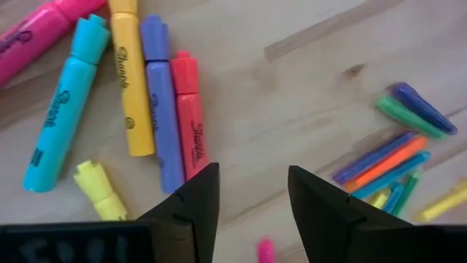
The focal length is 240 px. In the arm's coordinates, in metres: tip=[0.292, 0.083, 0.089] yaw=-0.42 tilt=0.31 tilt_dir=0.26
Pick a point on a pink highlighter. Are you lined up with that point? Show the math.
Pink highlighter: pixel (31, 36)
Where the gripper would land: (224, 144)
Offset right in the image ≈ -0.114 m
Offset up in the image ≈ 0.072 m
Image right, in the arm's axes = (cos(yaw), sin(yaw)) = (cos(-0.42), sin(-0.42)) = (0.913, -0.408)
Image up, in the arm's axes = (-sin(yaw), cos(yaw)) = (0.408, 0.913)
Move = offset right · image right + offset up · image up = -0.114 · (0.913, -0.408) + 0.072 · (0.408, 0.913) = (-0.075, 0.112) m
Goal = tip + move = (0.292, 0.083) + (-0.075, 0.112) = (0.217, 0.195) m
Distance to move = √((-0.075)² + 0.112²) = 0.135 m
Lined up (within 0.02 m)? 0.135 ≥ 0.02, so no
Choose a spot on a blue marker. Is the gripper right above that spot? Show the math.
Blue marker: pixel (91, 35)
Where the gripper would land: (224, 144)
Offset right in the image ≈ -0.084 m
Offset up in the image ≈ 0.074 m
Image right, in the arm's axes = (cos(yaw), sin(yaw)) = (cos(-0.42), sin(-0.42)) = (0.913, -0.408)
Image up, in the arm's axes = (-sin(yaw), cos(yaw)) = (0.408, 0.913)
Move = offset right · image right + offset up · image up = -0.084 · (0.913, -0.408) + 0.074 · (0.408, 0.913) = (-0.047, 0.102) m
Goal = tip + move = (0.292, 0.083) + (-0.047, 0.102) = (0.245, 0.185) m
Distance to move = √((-0.047)² + 0.102²) = 0.112 m
Lined up (within 0.02 m)? 0.112 ≥ 0.02, so no
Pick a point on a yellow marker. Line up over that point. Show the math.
Yellow marker: pixel (122, 13)
Where the gripper would land: (224, 144)
Offset right in the image ≈ -0.065 m
Offset up in the image ≈ 0.087 m
Image right, in the arm's axes = (cos(yaw), sin(yaw)) = (cos(-0.42), sin(-0.42)) = (0.913, -0.408)
Image up, in the arm's axes = (-sin(yaw), cos(yaw)) = (0.408, 0.913)
Move = offset right · image right + offset up · image up = -0.065 · (0.913, -0.408) + 0.087 · (0.408, 0.913) = (-0.024, 0.106) m
Goal = tip + move = (0.292, 0.083) + (-0.024, 0.106) = (0.268, 0.189) m
Distance to move = √((-0.024)² + 0.106²) = 0.109 m
Lined up before moving (within 0.02 m)? 0.109 ≥ 0.02, so no
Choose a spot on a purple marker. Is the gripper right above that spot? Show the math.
Purple marker: pixel (375, 156)
Where the gripper would land: (224, 144)
Offset right in the image ≈ 0.135 m
Offset up in the image ≈ -0.016 m
Image right, in the arm's axes = (cos(yaw), sin(yaw)) = (cos(-0.42), sin(-0.42)) = (0.913, -0.408)
Image up, in the arm's axes = (-sin(yaw), cos(yaw)) = (0.408, 0.913)
Move = offset right · image right + offset up · image up = 0.135 · (0.913, -0.408) + (-0.016) · (0.408, 0.913) = (0.117, -0.070) m
Goal = tip + move = (0.292, 0.083) + (0.117, -0.070) = (0.409, 0.013) m
Distance to move = √(0.117² + (-0.070)²) = 0.136 m
Lined up (within 0.02 m)? 0.136 ≥ 0.02, so no
